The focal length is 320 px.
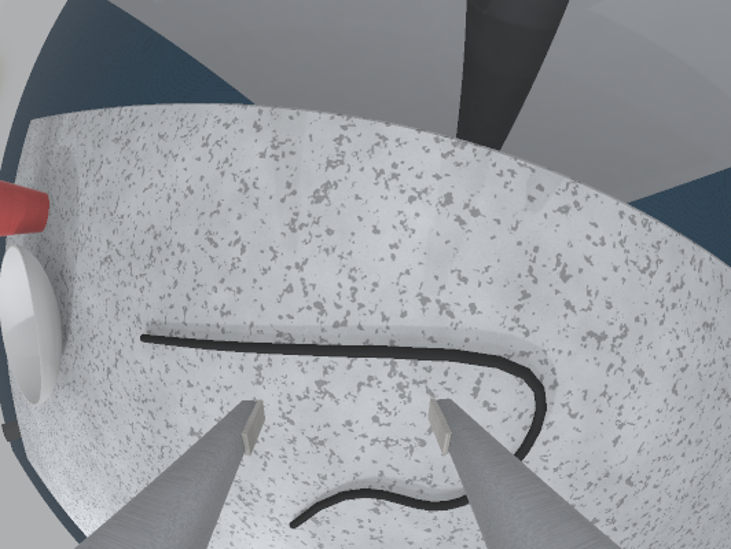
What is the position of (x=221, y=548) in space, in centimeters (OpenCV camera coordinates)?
(-12.2, 24.5, 19.1)

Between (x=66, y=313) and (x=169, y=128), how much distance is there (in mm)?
225

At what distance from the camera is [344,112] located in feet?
2.586

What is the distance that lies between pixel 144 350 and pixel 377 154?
0.211 metres

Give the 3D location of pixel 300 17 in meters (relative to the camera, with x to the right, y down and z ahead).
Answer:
(-0.094, -0.412, 0.390)

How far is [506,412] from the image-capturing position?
14.3 cm

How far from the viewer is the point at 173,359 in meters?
0.188

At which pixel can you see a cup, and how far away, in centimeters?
(7, 209), 17.6 centimeters

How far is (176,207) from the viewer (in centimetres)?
18.4

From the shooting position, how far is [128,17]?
124.0cm

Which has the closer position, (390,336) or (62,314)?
(390,336)

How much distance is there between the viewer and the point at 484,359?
140 millimetres

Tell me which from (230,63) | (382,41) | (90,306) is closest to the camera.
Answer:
(90,306)

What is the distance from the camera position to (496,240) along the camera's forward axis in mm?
143

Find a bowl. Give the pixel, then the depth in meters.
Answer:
(24, 324), 0.239 meters

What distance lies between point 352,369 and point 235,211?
11.1cm

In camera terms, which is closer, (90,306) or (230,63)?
(90,306)

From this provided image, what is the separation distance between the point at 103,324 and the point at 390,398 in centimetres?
24.4

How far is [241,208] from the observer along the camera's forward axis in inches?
6.78
